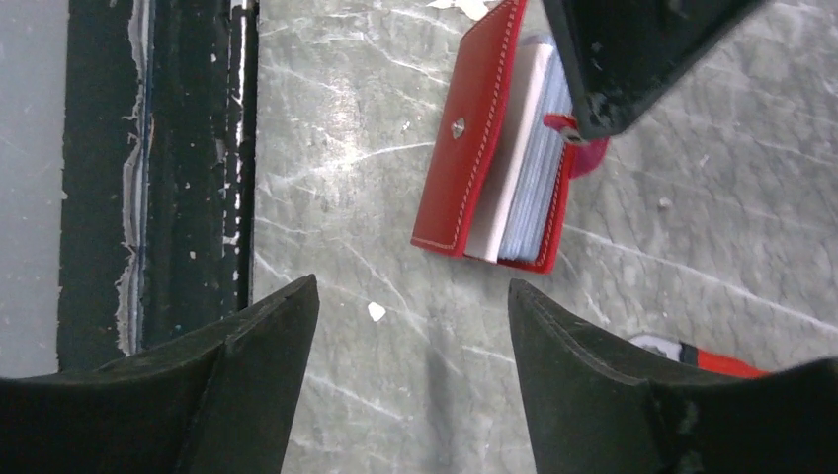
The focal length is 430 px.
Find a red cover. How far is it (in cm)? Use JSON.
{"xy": [478, 93], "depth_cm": 17.2}
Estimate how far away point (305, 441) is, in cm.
23.5
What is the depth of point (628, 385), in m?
0.062
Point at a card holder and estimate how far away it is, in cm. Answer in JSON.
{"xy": [463, 175], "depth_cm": 16.8}
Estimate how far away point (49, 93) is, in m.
0.266
